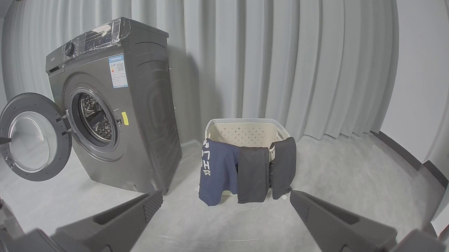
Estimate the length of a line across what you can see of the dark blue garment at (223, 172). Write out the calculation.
Physical size ≈ 15.6 cm
Opposite edges: (200, 171), (237, 174)
Apparent size = √((237 - 200)² + (174 - 171)²) = 37 px
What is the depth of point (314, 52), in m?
0.819
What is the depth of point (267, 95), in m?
1.025
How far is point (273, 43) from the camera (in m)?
0.869
